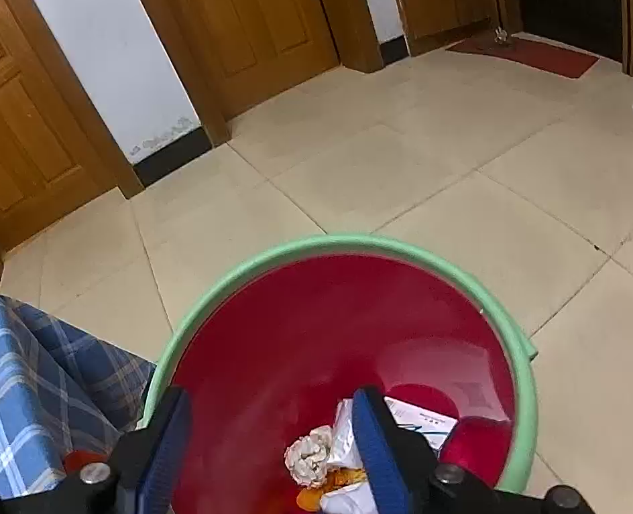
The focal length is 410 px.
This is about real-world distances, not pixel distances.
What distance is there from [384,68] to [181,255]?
1427 mm

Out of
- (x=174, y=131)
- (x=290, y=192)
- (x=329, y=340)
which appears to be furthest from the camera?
(x=174, y=131)

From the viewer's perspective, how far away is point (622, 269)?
78.8 cm

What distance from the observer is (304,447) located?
377 mm

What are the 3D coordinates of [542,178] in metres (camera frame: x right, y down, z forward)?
(0.675, -0.241, 1.078)

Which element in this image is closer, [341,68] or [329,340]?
[329,340]

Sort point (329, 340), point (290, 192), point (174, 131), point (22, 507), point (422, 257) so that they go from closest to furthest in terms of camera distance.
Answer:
1. point (22, 507)
2. point (422, 257)
3. point (329, 340)
4. point (290, 192)
5. point (174, 131)

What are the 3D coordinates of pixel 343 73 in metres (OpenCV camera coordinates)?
(0.160, -0.963, 2.011)

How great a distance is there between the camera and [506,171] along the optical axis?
113.7 centimetres

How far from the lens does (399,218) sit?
1107 millimetres

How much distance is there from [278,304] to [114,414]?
1.169ft

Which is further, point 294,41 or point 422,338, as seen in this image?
point 294,41

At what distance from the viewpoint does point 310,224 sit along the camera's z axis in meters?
1.185

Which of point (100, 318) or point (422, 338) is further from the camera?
point (100, 318)

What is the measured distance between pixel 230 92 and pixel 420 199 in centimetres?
119.7

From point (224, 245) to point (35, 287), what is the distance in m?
0.880

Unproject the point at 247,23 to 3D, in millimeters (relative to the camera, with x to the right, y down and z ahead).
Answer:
(-298, -1133, 1740)

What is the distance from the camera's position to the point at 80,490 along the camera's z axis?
0.198 feet

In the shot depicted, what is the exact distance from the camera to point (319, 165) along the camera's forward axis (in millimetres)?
1410

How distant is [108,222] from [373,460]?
1723mm

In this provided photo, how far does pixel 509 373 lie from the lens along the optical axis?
19.8 centimetres

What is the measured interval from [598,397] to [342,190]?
918 mm

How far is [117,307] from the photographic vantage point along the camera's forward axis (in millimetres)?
1156
